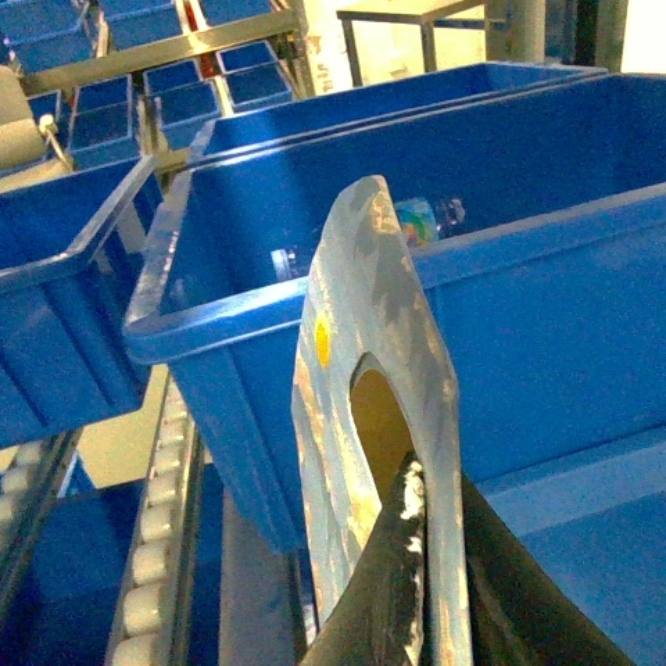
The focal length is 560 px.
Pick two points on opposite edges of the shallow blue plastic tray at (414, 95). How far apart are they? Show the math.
Physical size ≈ 47.4 cm
Edges: (195, 144), (545, 66)
Size in pixels = √((545 - 195)² + (144 - 66)²) = 359 px
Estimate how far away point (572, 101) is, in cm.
59.5
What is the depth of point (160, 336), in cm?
23.6
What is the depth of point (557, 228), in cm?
25.4
